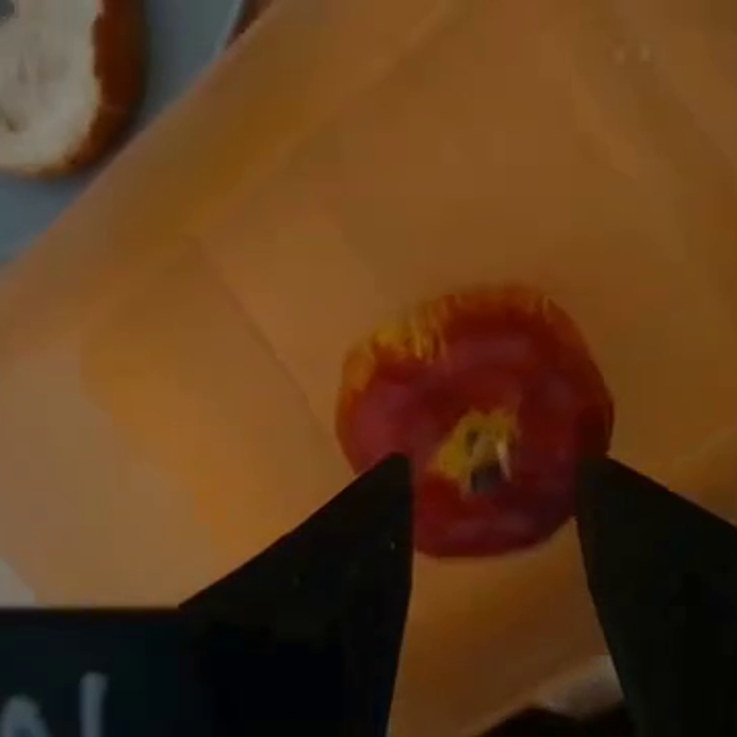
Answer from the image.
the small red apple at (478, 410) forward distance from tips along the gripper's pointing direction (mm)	56
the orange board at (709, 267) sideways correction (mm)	right by 79
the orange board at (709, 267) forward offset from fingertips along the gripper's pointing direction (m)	0.127
